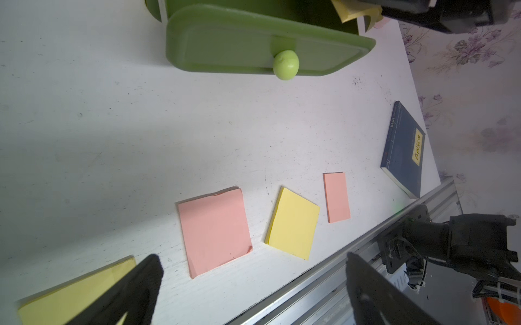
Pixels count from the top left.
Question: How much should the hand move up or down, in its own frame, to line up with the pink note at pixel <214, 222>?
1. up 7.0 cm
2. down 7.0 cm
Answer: 2

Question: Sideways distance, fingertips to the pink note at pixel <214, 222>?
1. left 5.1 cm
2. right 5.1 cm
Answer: 1

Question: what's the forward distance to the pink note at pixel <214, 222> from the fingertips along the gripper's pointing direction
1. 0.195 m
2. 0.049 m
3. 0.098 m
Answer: 3

